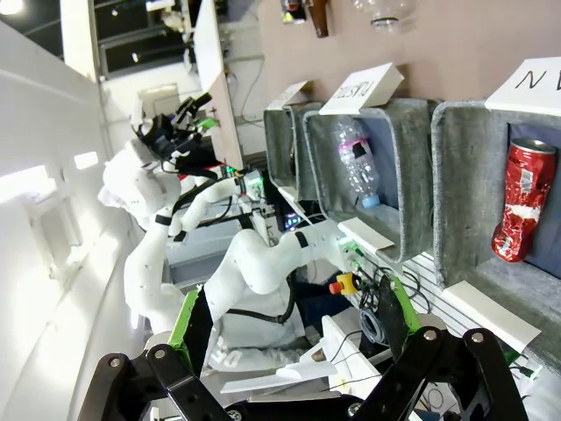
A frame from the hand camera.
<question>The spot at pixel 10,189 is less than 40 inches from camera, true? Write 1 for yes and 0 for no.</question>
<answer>0</answer>
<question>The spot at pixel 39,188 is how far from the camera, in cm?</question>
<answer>232.0</answer>
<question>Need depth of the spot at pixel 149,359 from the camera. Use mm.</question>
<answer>94</answer>
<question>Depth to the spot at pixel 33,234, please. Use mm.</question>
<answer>2053</answer>
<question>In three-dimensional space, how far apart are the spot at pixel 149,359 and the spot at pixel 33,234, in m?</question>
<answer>2.779</answer>
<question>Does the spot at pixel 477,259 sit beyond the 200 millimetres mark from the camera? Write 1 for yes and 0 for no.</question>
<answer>1</answer>
